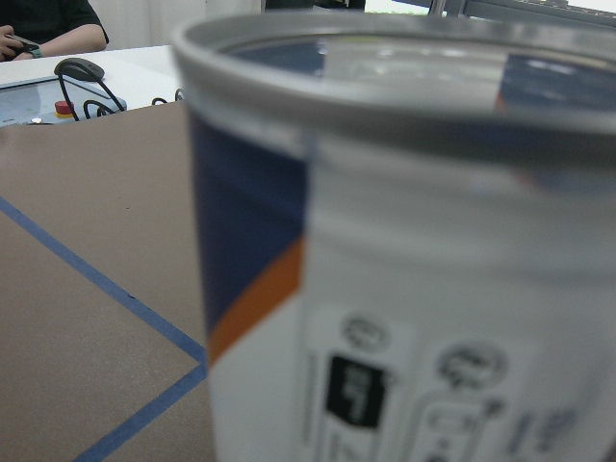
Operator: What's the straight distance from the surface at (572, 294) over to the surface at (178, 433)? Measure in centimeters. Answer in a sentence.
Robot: The segment joining the surface at (572, 294) and the surface at (178, 433) has a length of 20.4 centimetres.
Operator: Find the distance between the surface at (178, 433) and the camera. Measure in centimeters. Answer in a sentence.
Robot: The camera sees the surface at (178, 433) at a depth of 23.2 centimetres.
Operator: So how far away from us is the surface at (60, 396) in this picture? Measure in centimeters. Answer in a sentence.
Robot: The surface at (60, 396) sits 24.2 centimetres from the camera.
